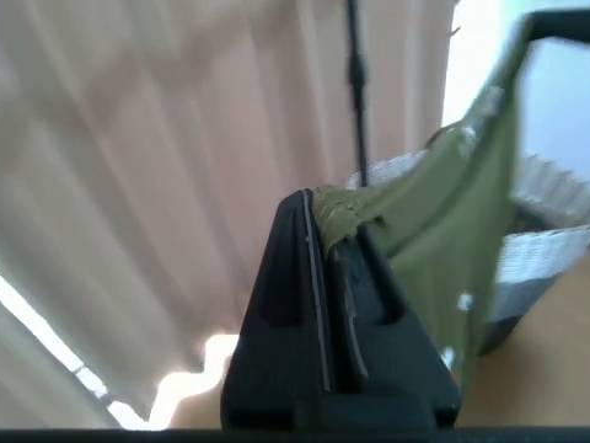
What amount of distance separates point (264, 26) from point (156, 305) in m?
0.653

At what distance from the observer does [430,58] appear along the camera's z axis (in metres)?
1.239

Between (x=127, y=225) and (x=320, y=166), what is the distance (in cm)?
54.3

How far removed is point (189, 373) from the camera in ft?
3.605

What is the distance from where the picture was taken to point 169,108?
0.730m

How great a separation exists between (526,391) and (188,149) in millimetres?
976

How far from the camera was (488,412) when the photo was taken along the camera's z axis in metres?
0.960

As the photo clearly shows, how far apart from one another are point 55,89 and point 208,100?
281 millimetres

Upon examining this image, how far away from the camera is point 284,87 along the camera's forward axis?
92.1cm

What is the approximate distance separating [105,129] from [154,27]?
199 millimetres

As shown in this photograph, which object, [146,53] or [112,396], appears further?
[112,396]

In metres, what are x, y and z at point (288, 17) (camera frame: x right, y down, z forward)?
(-0.016, -0.430, 0.837)

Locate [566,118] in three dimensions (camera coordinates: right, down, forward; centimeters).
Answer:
(80.4, -30.6, 120.0)

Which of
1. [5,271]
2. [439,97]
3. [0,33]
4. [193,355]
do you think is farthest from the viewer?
[439,97]

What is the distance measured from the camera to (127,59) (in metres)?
0.644

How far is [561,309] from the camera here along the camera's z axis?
1.128 metres

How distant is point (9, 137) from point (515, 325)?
113.9cm

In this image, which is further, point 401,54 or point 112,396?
point 401,54

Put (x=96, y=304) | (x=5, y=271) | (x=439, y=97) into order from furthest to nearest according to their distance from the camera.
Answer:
(x=439, y=97) > (x=96, y=304) > (x=5, y=271)

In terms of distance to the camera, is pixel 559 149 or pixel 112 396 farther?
pixel 559 149

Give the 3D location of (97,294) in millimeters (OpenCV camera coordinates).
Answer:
(-425, 156, 841)

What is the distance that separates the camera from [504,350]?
1.063m

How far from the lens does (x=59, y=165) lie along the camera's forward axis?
2.100 ft
